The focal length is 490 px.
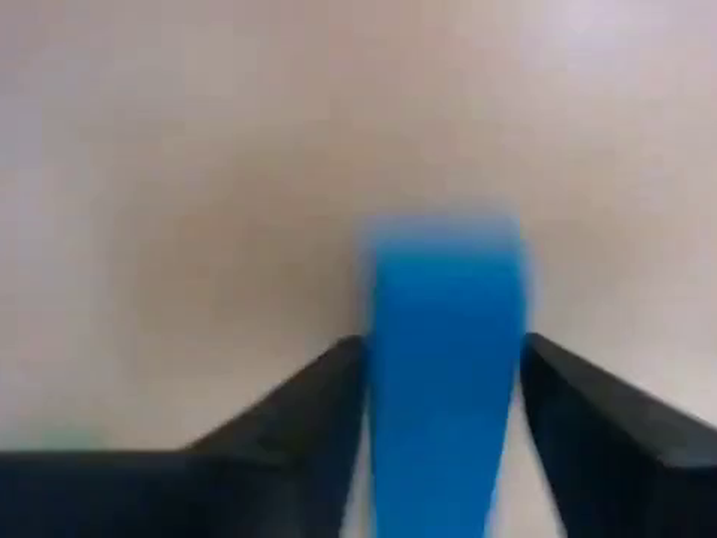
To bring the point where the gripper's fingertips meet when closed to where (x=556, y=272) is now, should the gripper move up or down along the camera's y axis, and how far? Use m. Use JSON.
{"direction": "up", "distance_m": 0.019}

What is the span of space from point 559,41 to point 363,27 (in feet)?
0.116

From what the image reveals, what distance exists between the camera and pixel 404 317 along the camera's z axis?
8.4cm

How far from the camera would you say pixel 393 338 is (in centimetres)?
8.6

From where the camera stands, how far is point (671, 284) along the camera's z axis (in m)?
0.107

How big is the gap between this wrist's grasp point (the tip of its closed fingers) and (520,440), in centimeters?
4.0

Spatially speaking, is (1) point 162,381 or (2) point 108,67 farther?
(1) point 162,381

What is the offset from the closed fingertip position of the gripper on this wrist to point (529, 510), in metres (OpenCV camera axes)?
(0.031, 0.052, 0.032)

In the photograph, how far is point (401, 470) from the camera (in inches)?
3.83

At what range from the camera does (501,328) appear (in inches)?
3.35

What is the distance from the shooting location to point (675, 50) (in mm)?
85

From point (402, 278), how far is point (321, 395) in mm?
23

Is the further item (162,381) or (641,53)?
(162,381)

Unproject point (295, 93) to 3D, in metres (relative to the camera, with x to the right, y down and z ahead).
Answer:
(-0.011, -0.032, 0.089)

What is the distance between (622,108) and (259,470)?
0.295ft

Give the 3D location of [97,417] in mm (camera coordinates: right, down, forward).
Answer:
(-62, 36, 121)

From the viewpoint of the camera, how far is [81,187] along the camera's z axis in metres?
0.097

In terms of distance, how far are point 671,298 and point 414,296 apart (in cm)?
7.0

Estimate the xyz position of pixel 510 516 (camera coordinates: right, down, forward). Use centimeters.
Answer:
(4.6, 7.4, 14.0)

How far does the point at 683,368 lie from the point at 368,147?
0.099 meters

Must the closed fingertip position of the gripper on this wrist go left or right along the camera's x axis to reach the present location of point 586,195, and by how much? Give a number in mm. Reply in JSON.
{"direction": "right", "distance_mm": 27}

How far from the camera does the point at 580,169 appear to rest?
0.311 ft

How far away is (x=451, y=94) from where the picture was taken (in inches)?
3.51

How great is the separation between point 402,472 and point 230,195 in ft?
0.215
